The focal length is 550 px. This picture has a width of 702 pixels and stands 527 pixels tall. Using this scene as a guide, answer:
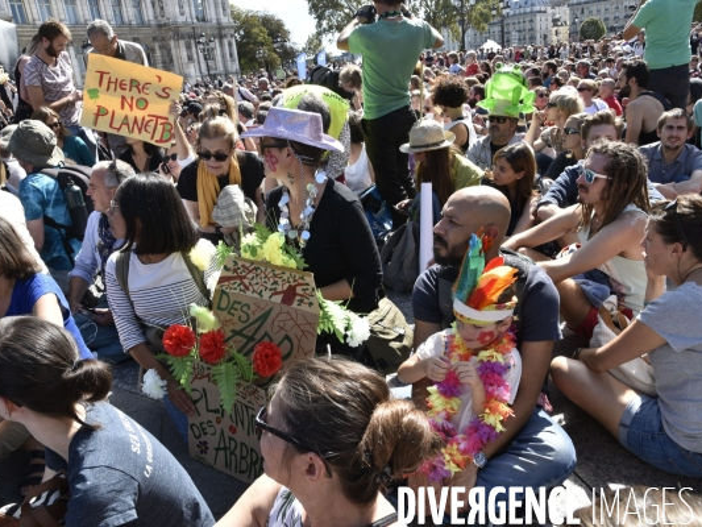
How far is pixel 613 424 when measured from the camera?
2.60 m

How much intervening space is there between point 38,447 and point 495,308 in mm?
2445

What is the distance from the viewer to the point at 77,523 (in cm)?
161

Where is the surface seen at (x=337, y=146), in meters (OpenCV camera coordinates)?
(-0.07, -0.58, 2.76)

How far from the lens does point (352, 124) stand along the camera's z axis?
18.4 feet

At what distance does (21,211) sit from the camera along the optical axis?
11.9ft

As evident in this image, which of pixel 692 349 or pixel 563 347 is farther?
pixel 563 347

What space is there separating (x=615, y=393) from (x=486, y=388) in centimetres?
86

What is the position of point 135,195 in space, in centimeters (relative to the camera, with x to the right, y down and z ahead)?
(-104, -33, 265)

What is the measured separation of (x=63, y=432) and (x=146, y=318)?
104 cm

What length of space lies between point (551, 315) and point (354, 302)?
1.01m

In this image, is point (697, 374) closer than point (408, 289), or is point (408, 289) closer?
point (697, 374)

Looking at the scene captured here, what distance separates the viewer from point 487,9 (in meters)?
57.6

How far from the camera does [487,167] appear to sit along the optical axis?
5.09 m

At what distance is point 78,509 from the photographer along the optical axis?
5.28ft

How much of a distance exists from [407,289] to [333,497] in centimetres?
313

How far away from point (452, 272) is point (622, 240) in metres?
1.17

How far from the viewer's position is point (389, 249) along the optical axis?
14.7 ft

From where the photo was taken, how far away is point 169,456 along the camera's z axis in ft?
6.34

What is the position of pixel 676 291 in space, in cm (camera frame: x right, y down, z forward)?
(131, 11, 224)

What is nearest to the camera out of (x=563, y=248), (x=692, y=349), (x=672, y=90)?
(x=692, y=349)

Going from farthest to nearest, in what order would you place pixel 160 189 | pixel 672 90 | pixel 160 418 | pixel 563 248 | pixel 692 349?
1. pixel 672 90
2. pixel 563 248
3. pixel 160 418
4. pixel 160 189
5. pixel 692 349

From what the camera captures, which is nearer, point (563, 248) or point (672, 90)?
point (563, 248)
